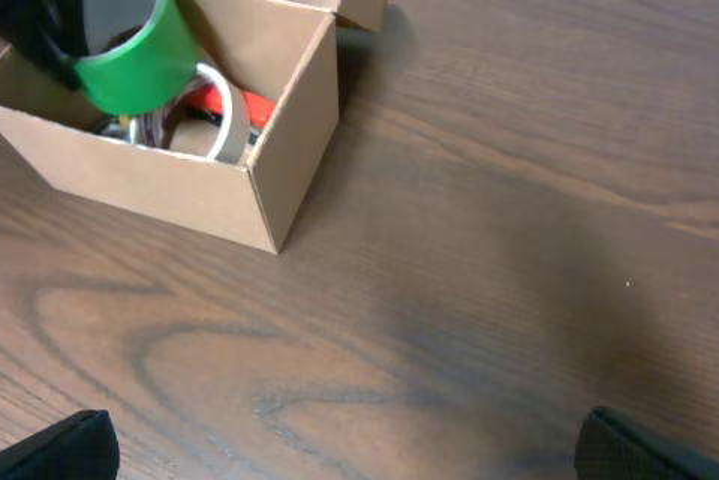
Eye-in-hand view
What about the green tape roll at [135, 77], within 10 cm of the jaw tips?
no
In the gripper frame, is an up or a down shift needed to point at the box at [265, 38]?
up
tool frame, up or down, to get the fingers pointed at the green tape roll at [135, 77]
up
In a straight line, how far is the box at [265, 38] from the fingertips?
0.33 m
